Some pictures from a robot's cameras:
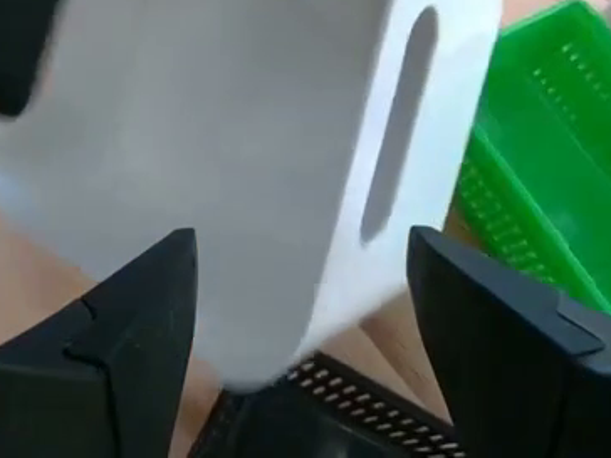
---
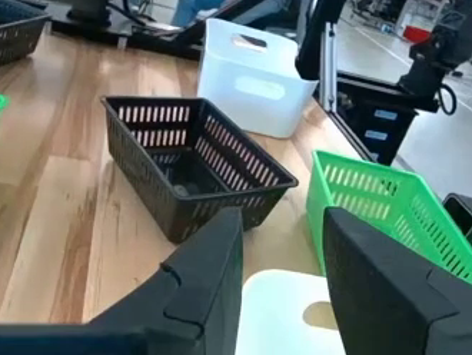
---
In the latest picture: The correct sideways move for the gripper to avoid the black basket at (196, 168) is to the right.
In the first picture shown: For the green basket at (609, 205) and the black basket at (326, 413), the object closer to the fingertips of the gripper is the black basket.
